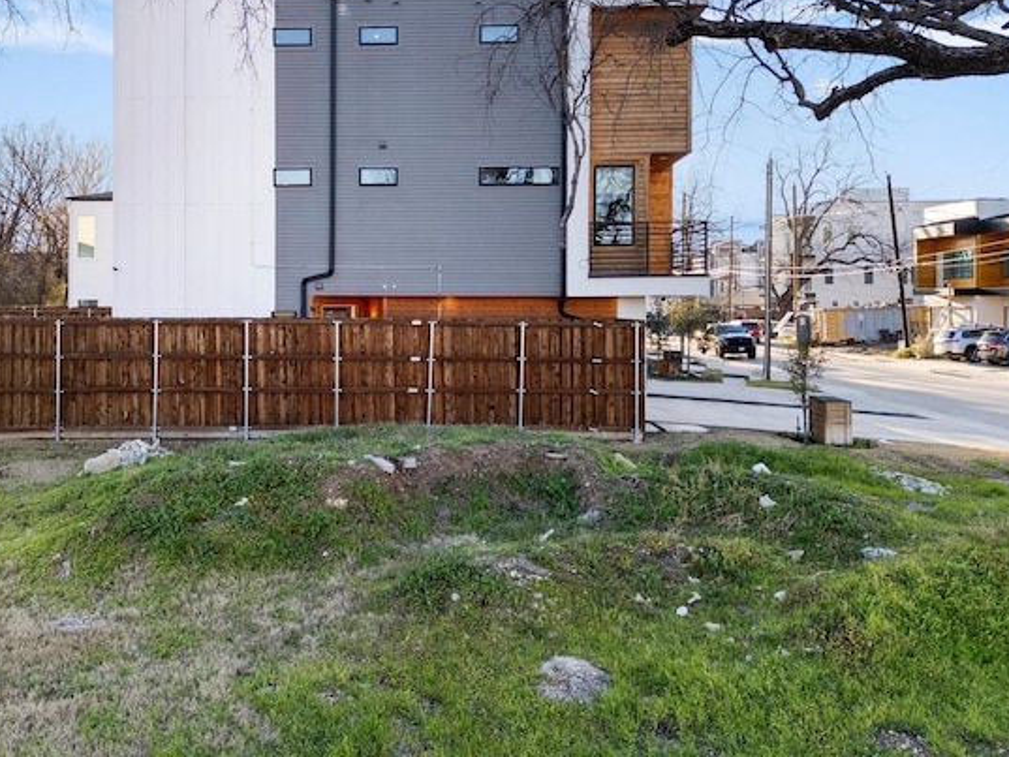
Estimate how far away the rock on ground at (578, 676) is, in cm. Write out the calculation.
Opposite edges: (538, 675), (611, 681)
Physical size ≈ 34.8 cm
Size in the image = √((611 − 538)² + (681 − 675)²) = 73 px
Focal length ≈ 740 px
Depth = focal length × physical size ÷ size in the image = 740 × 34.8 ÷ 73 = 352.8 cm
